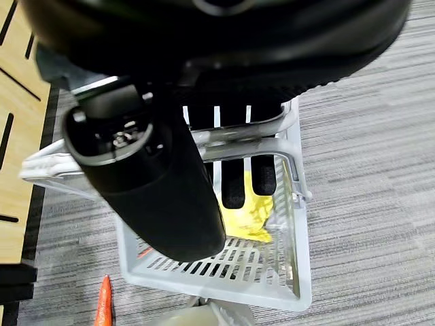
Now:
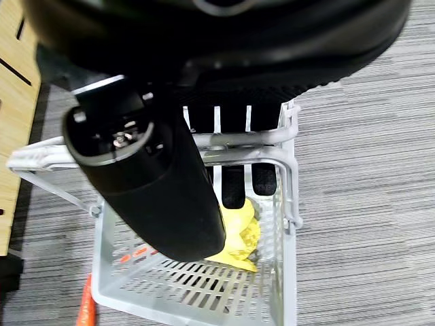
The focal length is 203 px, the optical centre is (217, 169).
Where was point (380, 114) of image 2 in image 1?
[374, 105]
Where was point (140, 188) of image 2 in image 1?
on the gripper
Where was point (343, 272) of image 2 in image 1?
[355, 257]
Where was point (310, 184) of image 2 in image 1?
[315, 174]
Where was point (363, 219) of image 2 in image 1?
[369, 204]
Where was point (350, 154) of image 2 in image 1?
[350, 144]
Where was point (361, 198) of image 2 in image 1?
[365, 185]
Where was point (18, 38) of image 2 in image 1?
[28, 57]
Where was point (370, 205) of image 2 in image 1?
[374, 190]
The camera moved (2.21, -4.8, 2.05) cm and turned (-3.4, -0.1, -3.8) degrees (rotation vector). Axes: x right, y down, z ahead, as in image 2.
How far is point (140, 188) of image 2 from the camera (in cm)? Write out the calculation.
Same point in image 1: it moves with the camera, so can't triangulate
Estimated depth ≈ 5.9 cm
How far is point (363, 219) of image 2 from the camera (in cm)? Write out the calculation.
Same point in image 1: (369, 204)
Lens distortion: small
With the camera's turn undone = (369, 204) rotated by (3.4, 0.1, 3.8) degrees = (366, 202)
Parallax in y = 202 − 219 = -17 px
Pixels from centre = 202 − 169 = 33 px
Depth = (focal length × move down − pixels from centre × move ahead) ÷ parallax = (203 × (-4.8) − 33 × 2.05) ÷ (-17) = (-974.4 − 67.65) ÷ (-17) = -1042.05 ÷ (-17) = 61.3 cm
